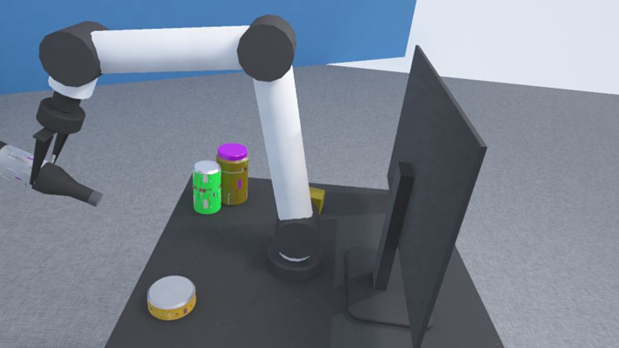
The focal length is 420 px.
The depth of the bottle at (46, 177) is 0.810 m.
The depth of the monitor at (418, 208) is 0.696 m.
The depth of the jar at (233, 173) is 1.053 m.
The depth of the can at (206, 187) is 1.017 m.
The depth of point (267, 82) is 0.706 m.
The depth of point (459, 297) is 0.892 m.
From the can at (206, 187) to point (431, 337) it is 0.591 m.
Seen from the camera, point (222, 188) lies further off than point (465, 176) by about 0.591 m.
